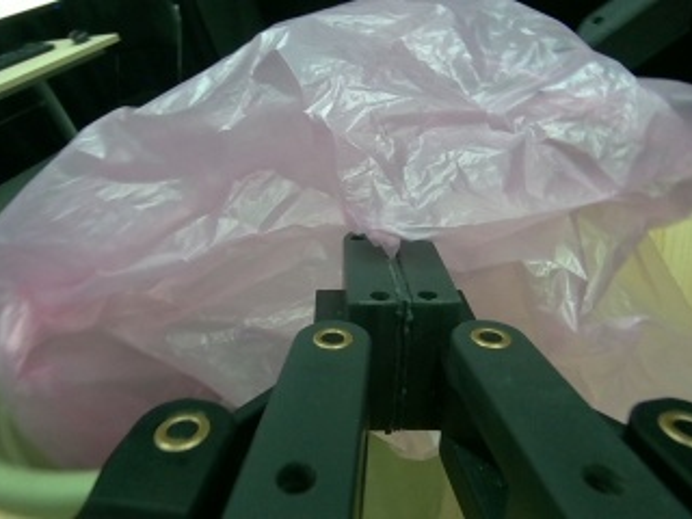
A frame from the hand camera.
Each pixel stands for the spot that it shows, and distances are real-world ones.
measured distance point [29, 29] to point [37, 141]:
15.5 inches
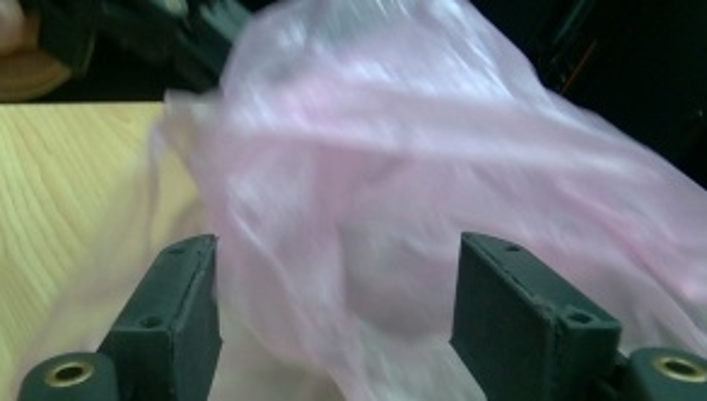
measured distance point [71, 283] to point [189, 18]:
10.3 inches
